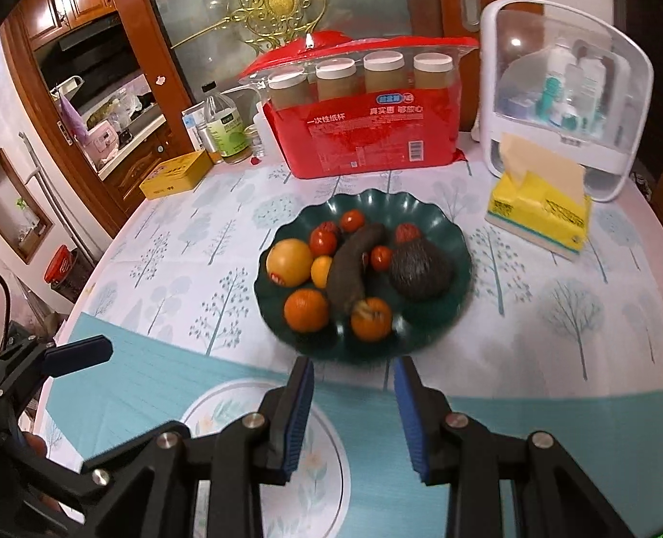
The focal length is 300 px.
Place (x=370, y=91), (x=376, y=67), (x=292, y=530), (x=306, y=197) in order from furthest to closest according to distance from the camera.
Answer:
(x=306, y=197) > (x=370, y=91) > (x=376, y=67) > (x=292, y=530)

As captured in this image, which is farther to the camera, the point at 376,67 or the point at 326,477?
the point at 376,67

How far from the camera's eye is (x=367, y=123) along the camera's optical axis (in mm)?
380

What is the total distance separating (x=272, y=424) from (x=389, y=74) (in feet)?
1.31

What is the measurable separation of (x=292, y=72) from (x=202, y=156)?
0.36 m

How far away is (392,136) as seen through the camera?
39.5 centimetres

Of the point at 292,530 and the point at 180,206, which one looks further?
the point at 180,206

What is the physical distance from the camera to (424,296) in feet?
0.87

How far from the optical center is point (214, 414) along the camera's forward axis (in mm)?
266

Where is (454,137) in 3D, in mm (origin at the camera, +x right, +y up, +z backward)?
(186, 209, -395)

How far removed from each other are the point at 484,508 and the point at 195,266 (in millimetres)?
452

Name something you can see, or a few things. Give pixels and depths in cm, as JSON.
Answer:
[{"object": "blackened banana", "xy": [352, 270], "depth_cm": 27.9}, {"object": "dark avocado", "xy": [420, 270], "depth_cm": 25.6}, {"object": "yellow grapefruit", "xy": [288, 261], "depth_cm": 31.2}, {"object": "dark green scalloped plate", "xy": [453, 241], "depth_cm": 30.8}, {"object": "yellow tissue pack", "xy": [540, 208], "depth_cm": 27.2}]

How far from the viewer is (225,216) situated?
47.8 cm

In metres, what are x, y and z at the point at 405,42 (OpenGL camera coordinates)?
(0.089, 0.301, -0.293)

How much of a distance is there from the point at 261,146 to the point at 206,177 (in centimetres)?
14.7

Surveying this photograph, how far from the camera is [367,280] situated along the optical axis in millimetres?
320

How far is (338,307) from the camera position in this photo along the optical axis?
25.6 centimetres

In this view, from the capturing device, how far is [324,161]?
0.45 metres
